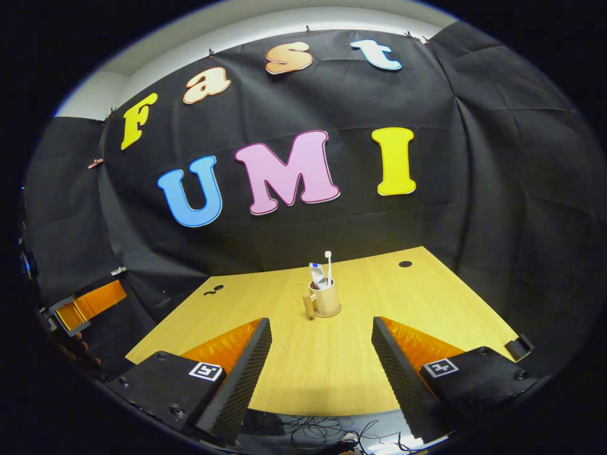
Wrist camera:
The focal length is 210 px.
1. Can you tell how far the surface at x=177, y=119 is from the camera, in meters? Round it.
0.67 meters.
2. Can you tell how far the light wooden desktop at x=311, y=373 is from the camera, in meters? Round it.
0.32 meters.
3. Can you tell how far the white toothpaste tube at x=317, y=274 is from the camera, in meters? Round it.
0.54 meters.
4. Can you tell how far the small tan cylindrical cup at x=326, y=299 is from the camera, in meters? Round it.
0.53 meters.
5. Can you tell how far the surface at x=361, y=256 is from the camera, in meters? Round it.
0.86 meters.
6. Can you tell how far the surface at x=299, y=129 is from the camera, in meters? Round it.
0.68 meters.
